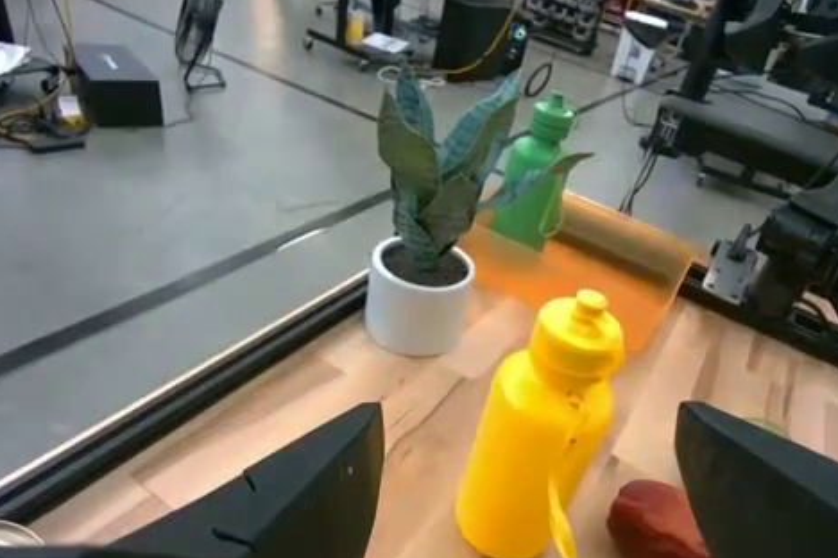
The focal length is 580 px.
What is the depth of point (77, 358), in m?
1.54
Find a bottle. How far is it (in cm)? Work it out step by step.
Location: (545, 422)
Edges: (484, 409), (602, 440)
Apparent span = √((602 − 484)² + (440 − 409)²) = 122 px
Actual span ≈ 6.9 cm
Depth = focal length × actual span / apparent span = 580 × 6.9 / 122 = 32.8 cm
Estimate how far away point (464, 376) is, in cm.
52.7
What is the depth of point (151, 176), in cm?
240.0
